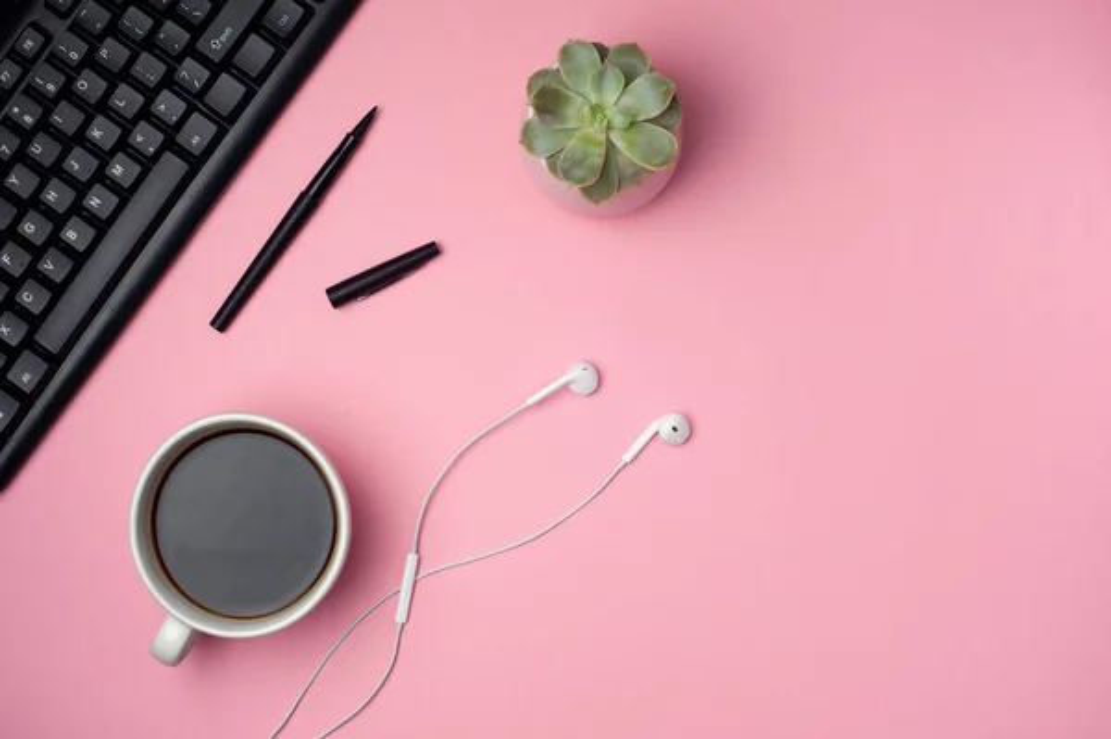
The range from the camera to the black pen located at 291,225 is 73.8 cm.
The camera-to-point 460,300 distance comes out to 74.4 cm.
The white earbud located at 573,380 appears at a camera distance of 73.4 cm.
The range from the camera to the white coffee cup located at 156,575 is 68.4 cm.
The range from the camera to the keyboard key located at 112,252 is 70.9 cm.
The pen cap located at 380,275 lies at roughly 73.6 cm from the camera.
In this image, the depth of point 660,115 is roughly 68.4 cm.
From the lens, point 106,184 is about 70.5 cm away.
